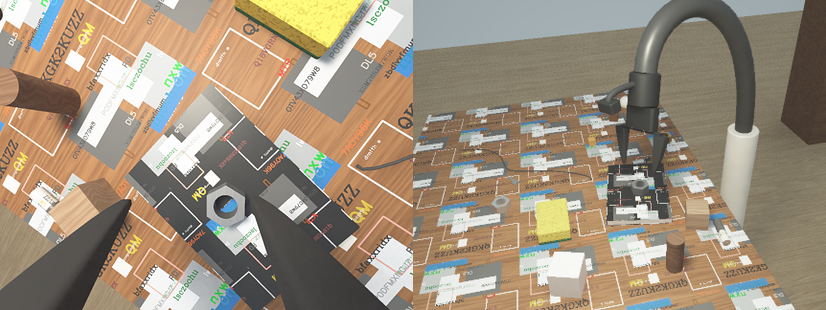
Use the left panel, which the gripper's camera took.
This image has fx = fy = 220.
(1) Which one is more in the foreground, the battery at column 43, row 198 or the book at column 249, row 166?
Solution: The book is closest.
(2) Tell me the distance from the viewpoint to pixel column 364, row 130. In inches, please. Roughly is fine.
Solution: Maybe 9 in.
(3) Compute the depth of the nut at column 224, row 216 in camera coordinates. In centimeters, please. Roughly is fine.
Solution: That's 23 cm.
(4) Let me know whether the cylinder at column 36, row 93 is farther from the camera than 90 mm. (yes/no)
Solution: yes
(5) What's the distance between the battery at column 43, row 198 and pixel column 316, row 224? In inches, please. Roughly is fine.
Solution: ~13 in
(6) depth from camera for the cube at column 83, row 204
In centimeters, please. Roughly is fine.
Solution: Around 23 cm.
